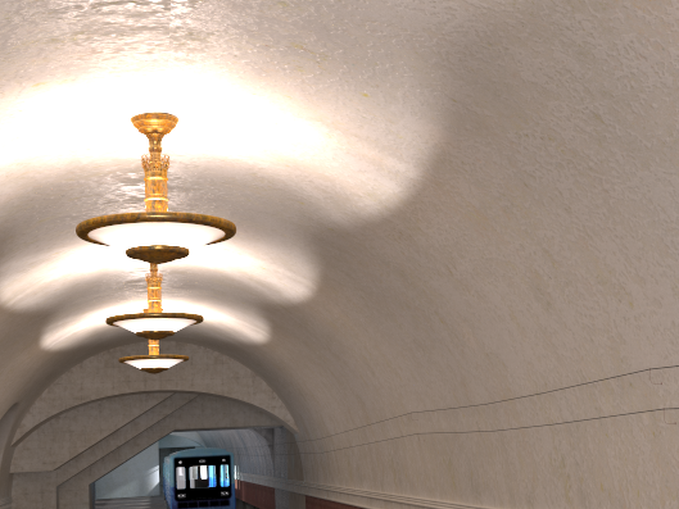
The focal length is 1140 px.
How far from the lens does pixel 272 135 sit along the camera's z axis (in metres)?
7.73

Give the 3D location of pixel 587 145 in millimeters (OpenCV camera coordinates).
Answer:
(1203, -530, 5497)

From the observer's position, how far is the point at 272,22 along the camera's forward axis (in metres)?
5.85

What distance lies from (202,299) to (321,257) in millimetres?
5341

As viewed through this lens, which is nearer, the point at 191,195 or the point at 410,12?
the point at 410,12

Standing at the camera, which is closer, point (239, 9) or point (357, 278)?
point (239, 9)

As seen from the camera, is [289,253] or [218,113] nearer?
[218,113]

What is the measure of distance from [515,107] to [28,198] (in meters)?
4.55

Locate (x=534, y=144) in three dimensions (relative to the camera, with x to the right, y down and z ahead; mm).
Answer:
(1011, -571, 5882)

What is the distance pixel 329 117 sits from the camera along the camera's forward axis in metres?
7.08

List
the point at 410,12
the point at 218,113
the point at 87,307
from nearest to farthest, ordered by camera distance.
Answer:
the point at 410,12 → the point at 218,113 → the point at 87,307

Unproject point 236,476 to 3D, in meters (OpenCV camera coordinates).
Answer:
(-3.63, 7.87, 40.27)

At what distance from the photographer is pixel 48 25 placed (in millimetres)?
5777

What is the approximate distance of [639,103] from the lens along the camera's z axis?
488 cm

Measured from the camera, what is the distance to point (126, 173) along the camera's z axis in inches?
352

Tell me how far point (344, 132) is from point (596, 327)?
1988mm

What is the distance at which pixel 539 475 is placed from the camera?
860 cm

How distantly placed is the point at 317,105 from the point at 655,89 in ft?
8.73

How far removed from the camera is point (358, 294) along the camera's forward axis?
11062 millimetres

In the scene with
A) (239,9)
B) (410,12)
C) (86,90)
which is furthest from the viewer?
(86,90)

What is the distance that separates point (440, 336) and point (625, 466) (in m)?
3.08

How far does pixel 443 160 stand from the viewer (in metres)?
6.85

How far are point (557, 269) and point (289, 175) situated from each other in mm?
2524
